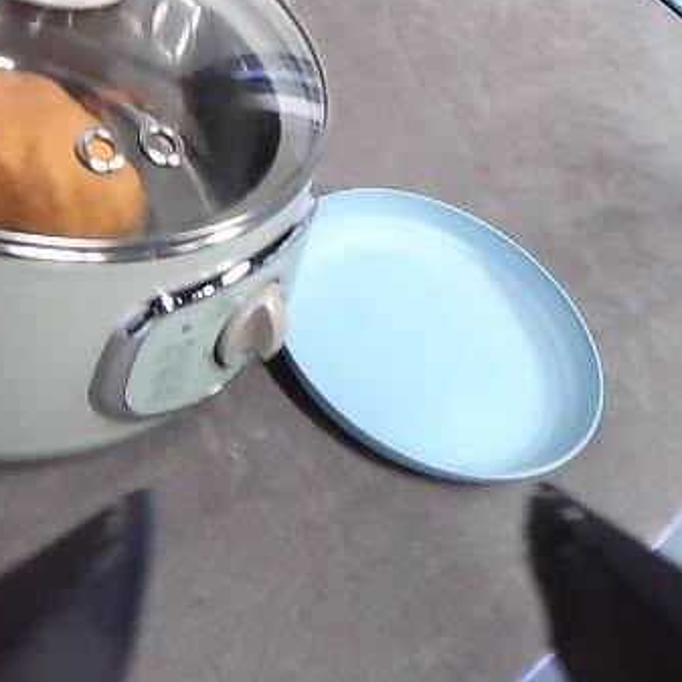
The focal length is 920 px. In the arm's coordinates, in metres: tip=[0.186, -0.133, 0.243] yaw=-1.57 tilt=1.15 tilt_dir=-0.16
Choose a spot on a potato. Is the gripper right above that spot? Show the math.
Potato: at (29, 152)
Going straight down, the gripper lands: below the picture
Gap right in the picture ≈ -0.083 m
Gap up in the picture ≈ 0.226 m
Picture right, in the arm's axes = (cos(yaw), sin(yaw)) = (cos(-1.57), sin(-1.57)) = (0.001, -1.000)
Picture up, in the arm's axes = (-sin(yaw), cos(yaw)) = (1.000, 0.001)
Move = gap right * picture right + gap up * picture up = -0.083 * (0.001, -1.000) + 0.226 * (1.000, 0.001) = (0.226, 0.083) m
New position = tip + move = (0.186, -0.133) + (0.226, 0.083) = (0.412, -0.050) m
Length of the move = sqrt(0.226^2 + 0.083^2) = 0.241 m
Lined up (within 0.02 m)? 0.241 >= 0.02, so no
